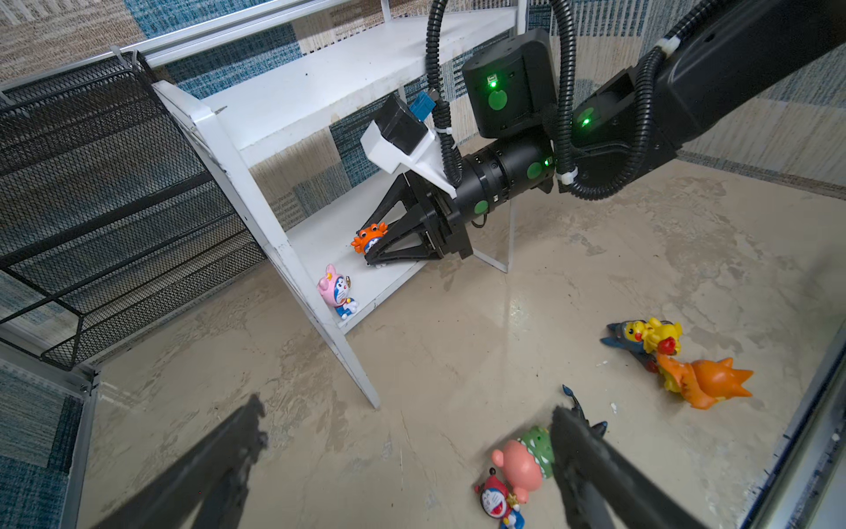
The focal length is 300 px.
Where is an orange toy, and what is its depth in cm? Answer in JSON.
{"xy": [706, 381], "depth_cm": 30.5}
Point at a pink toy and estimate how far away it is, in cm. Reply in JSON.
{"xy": [333, 285], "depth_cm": 26.9}
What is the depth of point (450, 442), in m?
0.347
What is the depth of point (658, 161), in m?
0.229
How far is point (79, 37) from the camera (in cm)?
39.7
